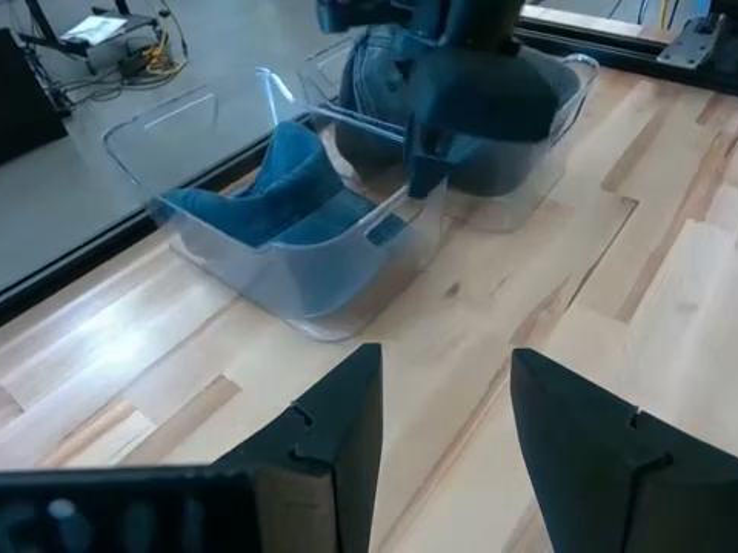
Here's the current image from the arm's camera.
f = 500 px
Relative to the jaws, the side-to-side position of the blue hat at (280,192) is 109mm left.
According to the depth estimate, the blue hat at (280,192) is 385mm from the camera.
